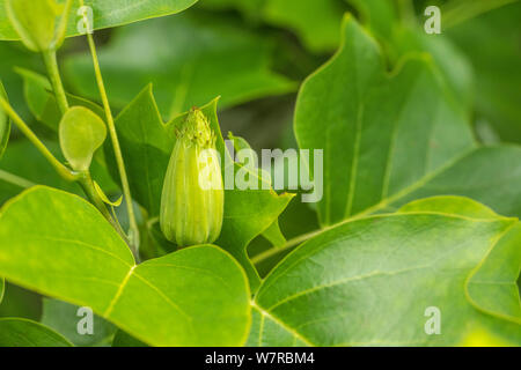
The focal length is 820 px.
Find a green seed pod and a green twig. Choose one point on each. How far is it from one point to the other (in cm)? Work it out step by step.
Green seed pod: pixel (192, 186), depth ~ 27.6 cm
Green twig: pixel (117, 149), depth ~ 29.4 cm
Offset in the image plane ~ 3.1 cm
Depth offset = 29.4 - 27.6 = 1.8 cm
Straight-line distance = sqrt(offset in the image plane**2 + depth offset**2) = sqrt(3.1**2 + 1.8**2) = 3.6 cm
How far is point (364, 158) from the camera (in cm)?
37.1
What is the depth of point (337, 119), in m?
0.360
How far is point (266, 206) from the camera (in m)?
0.289
